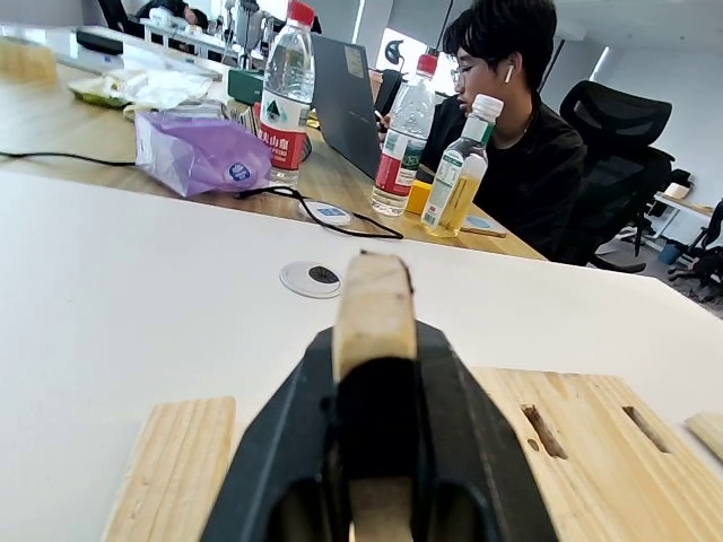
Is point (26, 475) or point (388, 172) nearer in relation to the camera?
point (26, 475)

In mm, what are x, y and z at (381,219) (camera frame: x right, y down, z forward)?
(12, -120, 520)

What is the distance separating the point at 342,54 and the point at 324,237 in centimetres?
52.3

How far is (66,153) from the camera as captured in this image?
1.172ft

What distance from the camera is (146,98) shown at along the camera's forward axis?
1.859 feet

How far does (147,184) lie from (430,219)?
1.269ft

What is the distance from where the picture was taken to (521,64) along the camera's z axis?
79.7cm

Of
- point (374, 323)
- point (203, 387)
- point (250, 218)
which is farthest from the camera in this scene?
point (250, 218)

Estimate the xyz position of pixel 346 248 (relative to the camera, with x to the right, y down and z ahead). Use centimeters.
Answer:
(-2.9, -5.2, 35.8)

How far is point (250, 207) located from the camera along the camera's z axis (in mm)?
402

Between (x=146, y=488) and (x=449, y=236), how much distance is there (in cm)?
51.3

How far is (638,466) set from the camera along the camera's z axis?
183 millimetres

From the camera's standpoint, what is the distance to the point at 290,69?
0.44 m

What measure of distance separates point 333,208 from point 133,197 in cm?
21.2

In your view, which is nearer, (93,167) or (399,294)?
(399,294)

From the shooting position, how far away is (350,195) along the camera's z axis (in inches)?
21.98

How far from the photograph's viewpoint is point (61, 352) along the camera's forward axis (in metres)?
0.17

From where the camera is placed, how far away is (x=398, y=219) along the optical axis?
554 millimetres

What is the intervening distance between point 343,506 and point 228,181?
435 mm

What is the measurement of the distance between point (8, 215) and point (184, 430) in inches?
9.38

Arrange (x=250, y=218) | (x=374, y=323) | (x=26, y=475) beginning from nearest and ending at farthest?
(x=374, y=323) → (x=26, y=475) → (x=250, y=218)

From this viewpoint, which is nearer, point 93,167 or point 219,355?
point 219,355

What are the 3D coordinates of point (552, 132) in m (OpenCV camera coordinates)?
(0.445, -0.413, 0.855)
